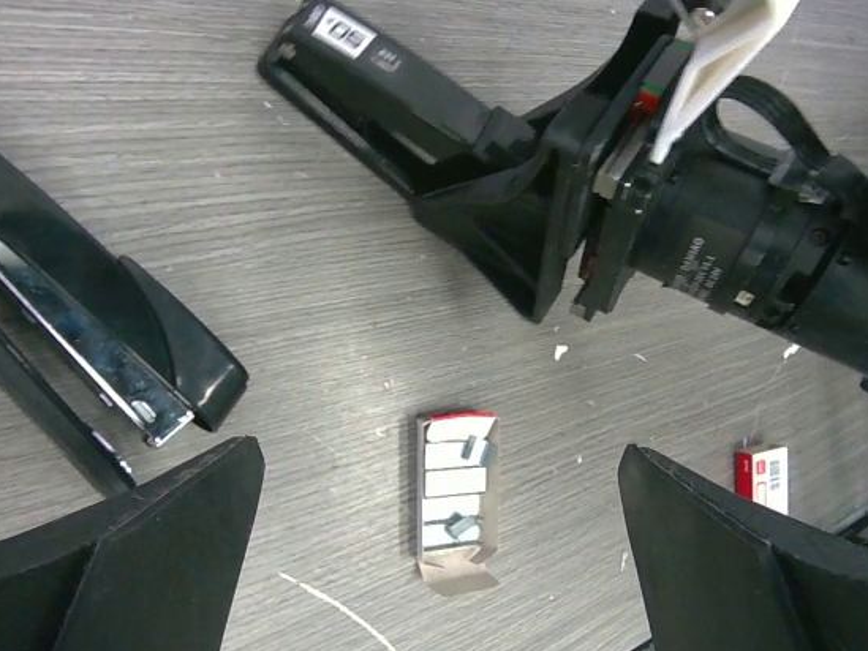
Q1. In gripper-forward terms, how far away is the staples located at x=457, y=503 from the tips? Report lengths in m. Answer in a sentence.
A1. The along-axis distance from the fingertips to the staples located at x=457, y=503 works out to 0.065 m.

